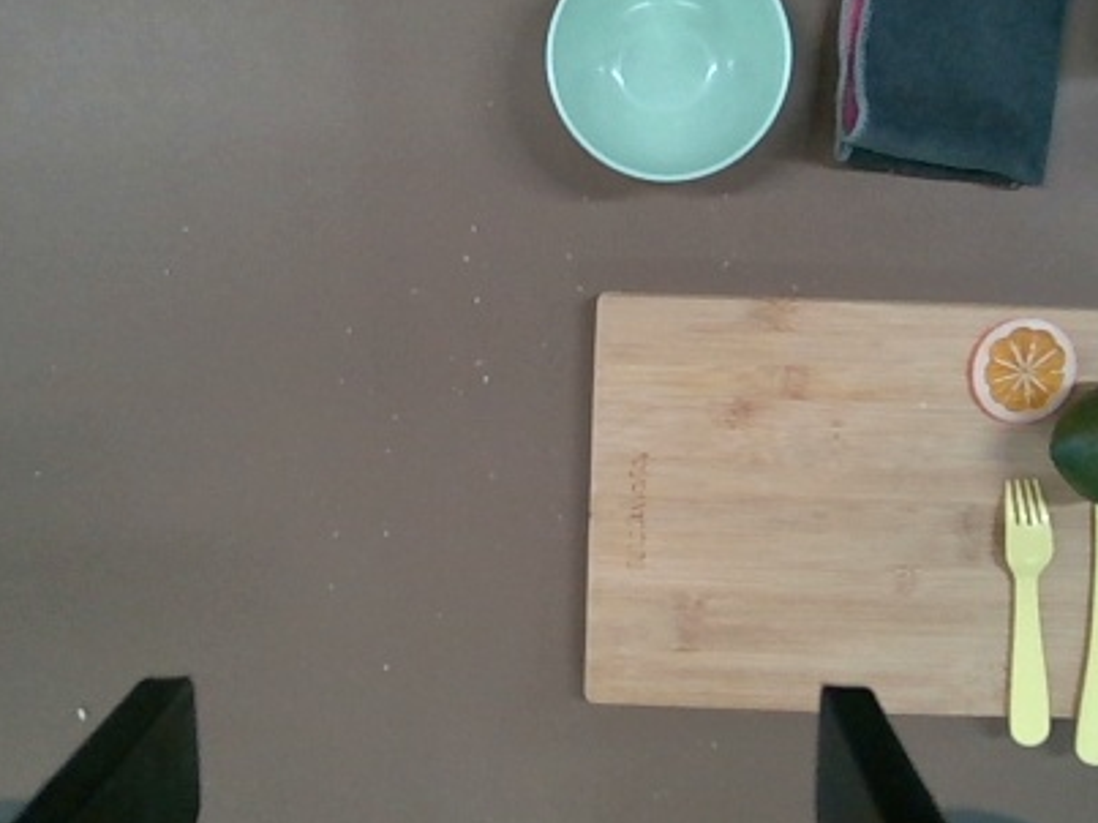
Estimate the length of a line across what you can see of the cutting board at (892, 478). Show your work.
True span ≈ 23.5 cm
Opposite edges: (885, 707), (898, 304)
Span in the image = √((898 − 885)² + (707 − 304)²) = 403 px
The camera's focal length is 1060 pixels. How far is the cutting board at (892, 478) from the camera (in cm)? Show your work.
Distance = focal length × true span / span in the image = 1060 × 23.5 / 403 = 61.8 cm
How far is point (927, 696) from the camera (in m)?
0.607
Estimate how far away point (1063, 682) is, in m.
0.603
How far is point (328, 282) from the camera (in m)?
0.591
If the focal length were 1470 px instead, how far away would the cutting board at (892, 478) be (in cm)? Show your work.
Distance = focal length × true span / span in the image = 1470 × 23.5 / 403 = 85.7 cm
